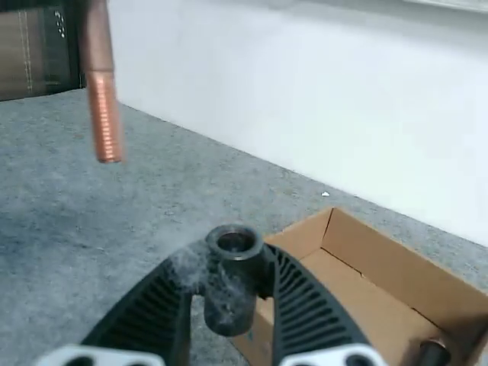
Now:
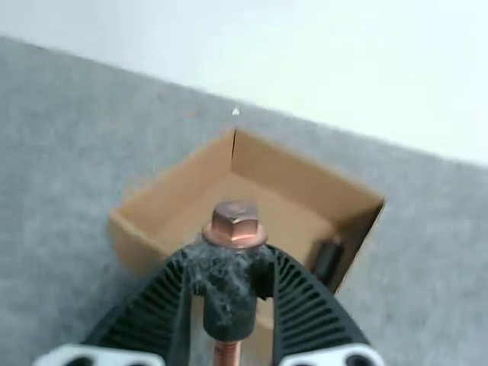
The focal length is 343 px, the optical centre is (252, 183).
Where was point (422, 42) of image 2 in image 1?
out of view
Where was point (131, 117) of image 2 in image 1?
[228, 186]
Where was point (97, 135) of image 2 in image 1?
[198, 197]
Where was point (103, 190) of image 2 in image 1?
hidden
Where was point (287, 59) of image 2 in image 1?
[384, 149]
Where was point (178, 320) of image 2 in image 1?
on the gripper
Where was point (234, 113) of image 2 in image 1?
[324, 194]
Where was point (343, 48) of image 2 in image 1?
[445, 144]
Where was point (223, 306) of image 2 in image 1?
moved
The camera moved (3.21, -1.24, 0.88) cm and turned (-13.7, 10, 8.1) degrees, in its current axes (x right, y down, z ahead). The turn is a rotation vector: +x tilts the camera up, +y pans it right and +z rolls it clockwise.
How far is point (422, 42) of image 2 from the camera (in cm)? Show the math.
Same point in image 1: out of view, so can't triangulate
Depth ~ 36.4 cm
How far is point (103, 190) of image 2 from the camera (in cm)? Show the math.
Same point in image 1: hidden, so can't triangulate
Depth ~ 32.4 cm
